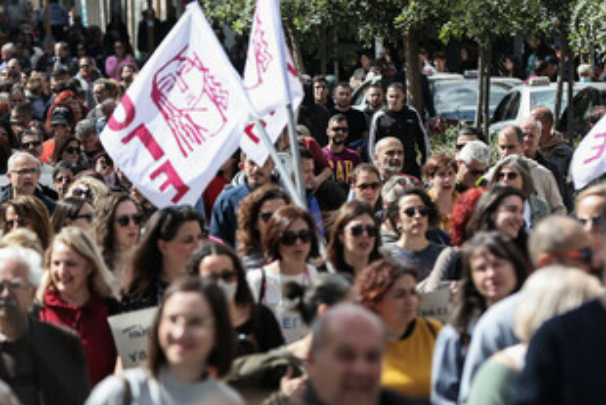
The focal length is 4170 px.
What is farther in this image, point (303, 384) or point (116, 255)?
point (116, 255)

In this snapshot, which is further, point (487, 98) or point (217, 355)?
point (487, 98)

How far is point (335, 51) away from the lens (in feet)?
196

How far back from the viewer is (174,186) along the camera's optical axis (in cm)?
2082

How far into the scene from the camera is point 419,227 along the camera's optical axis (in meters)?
19.2

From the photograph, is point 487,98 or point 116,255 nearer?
point 116,255

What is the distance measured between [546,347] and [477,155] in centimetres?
1427

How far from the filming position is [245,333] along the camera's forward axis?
14.8m

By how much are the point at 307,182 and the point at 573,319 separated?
15.4 meters

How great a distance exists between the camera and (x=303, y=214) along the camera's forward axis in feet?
56.7

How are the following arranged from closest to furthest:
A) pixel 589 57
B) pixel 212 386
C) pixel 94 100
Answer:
pixel 212 386 < pixel 94 100 < pixel 589 57

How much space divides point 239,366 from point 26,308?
123 centimetres

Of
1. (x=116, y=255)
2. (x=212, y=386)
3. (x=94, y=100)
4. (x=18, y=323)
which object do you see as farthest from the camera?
(x=94, y=100)

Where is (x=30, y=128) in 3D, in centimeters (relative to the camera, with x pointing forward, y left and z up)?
(3509, 230, 63)

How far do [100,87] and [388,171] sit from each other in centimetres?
1553

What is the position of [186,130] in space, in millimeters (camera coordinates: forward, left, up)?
(21225, 592, 368)

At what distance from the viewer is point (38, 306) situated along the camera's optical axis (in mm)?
15604

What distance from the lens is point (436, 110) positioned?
53.4 m

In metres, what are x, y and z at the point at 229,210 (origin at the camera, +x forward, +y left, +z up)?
(22.41, 0.39, -0.04)

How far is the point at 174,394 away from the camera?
1115 centimetres

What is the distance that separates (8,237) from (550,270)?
5326mm

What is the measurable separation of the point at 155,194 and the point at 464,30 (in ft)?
92.2

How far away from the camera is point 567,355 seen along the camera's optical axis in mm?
10726
